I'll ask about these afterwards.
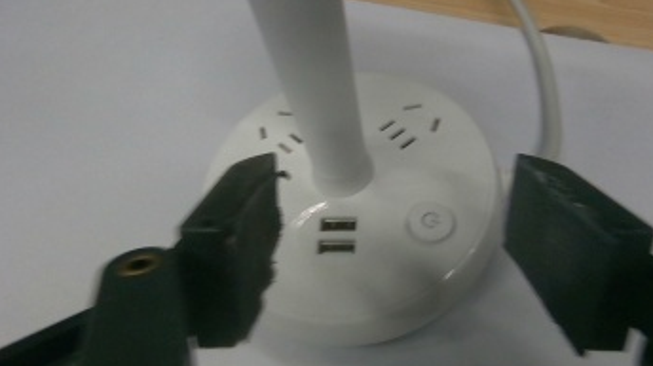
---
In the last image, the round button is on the right.
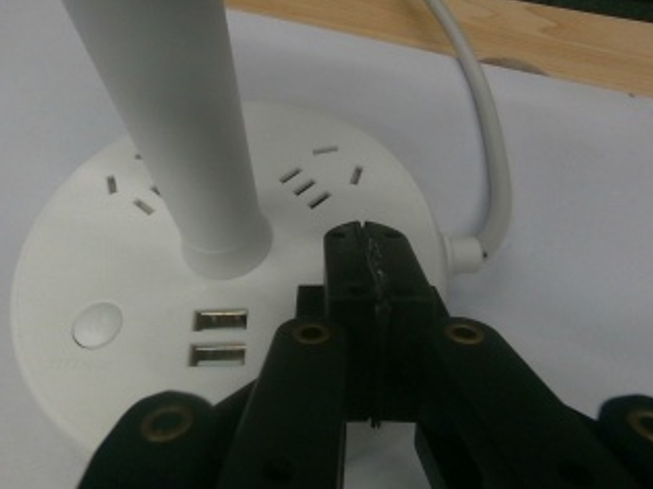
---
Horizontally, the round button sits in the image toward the left.
